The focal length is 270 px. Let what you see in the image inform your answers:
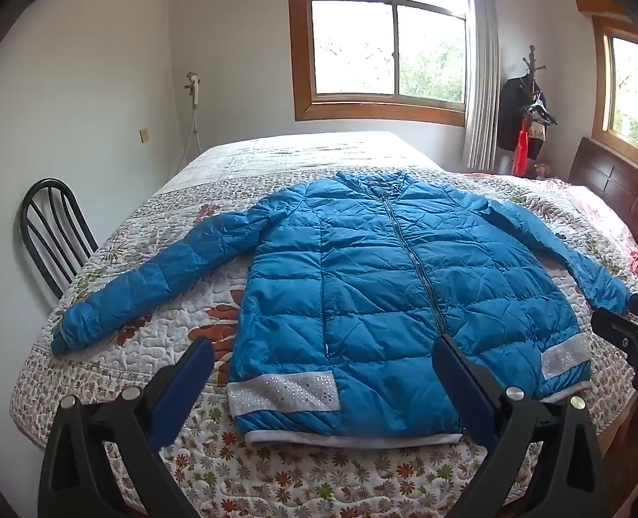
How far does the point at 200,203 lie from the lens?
620 millimetres

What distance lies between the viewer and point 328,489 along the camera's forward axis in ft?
0.49

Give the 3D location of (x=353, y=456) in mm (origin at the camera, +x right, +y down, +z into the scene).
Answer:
(28, 162, 172)

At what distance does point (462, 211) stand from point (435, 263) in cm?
23.1

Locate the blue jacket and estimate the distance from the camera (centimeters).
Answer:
(391, 294), 29.2 centimeters

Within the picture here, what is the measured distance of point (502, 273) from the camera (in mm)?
307

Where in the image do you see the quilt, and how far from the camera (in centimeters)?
[279,478], 15.9 centimeters

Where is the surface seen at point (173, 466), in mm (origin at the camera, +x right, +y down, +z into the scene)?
(-138, 191, 160)

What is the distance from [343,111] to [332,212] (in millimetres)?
1735

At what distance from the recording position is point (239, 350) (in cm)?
24.4

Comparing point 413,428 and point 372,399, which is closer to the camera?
point 413,428

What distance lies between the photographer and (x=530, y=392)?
0.556ft

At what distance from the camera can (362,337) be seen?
0.818 ft

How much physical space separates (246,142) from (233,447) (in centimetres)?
133.3

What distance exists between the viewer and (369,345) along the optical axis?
240 millimetres

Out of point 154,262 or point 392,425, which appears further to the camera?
point 154,262

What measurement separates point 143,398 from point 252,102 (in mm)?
2111

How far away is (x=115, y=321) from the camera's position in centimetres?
28.6

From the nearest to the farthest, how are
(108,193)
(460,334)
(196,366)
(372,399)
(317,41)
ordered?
1. (196,366)
2. (372,399)
3. (460,334)
4. (108,193)
5. (317,41)

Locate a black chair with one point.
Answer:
(51, 238)
